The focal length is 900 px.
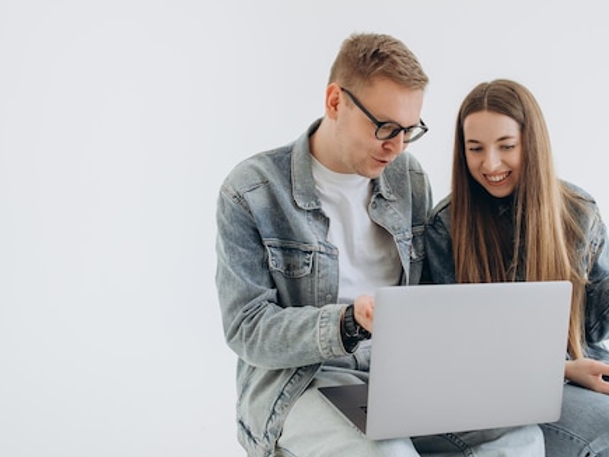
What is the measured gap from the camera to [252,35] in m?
3.07

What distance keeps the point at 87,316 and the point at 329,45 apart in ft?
4.02

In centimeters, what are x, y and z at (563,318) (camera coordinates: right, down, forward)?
(46, 16, 157)

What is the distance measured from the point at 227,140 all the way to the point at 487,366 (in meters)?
1.76

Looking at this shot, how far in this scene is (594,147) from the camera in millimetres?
3315

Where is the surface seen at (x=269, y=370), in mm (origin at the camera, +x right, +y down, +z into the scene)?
(-68, 279, 1786)

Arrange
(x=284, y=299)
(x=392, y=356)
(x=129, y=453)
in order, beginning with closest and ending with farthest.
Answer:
(x=392, y=356) → (x=284, y=299) → (x=129, y=453)

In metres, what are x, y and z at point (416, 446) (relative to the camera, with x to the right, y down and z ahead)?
(0.21, 0.41, 1.69)

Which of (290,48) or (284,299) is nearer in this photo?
(284,299)

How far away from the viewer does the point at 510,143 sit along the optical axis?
1958 mm

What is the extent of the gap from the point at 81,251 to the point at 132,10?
2.70 ft

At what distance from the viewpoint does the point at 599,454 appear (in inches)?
64.9

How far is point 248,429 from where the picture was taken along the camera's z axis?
1.79 metres

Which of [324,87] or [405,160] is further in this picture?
[324,87]

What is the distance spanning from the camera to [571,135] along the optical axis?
10.8 ft

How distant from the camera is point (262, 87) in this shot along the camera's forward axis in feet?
10.1

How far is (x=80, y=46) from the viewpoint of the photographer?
3.02 meters

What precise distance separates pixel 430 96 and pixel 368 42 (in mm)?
1315

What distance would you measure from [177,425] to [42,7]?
4.67 feet

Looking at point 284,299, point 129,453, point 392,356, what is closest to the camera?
point 392,356

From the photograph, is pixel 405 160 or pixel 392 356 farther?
pixel 405 160

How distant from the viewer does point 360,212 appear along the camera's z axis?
1.93 meters

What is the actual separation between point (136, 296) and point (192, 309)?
192 mm
